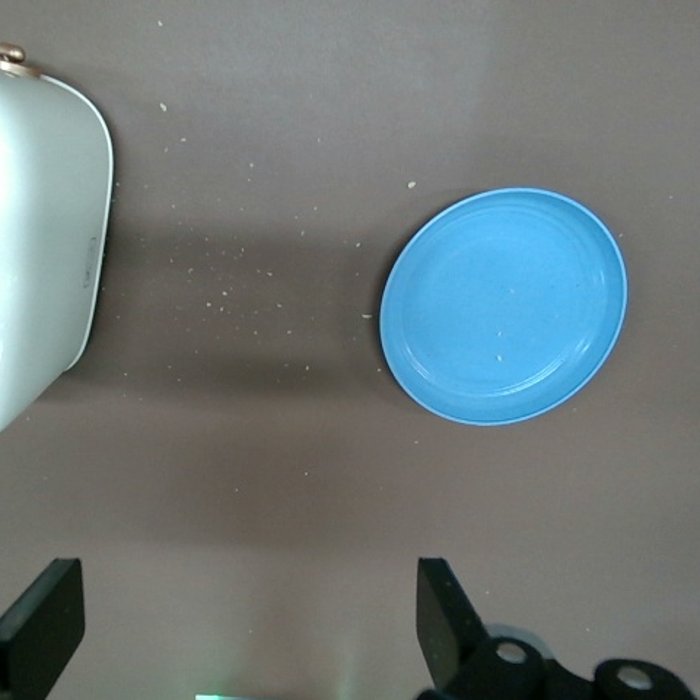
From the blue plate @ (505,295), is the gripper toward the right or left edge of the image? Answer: left
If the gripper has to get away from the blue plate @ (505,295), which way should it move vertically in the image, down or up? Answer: down
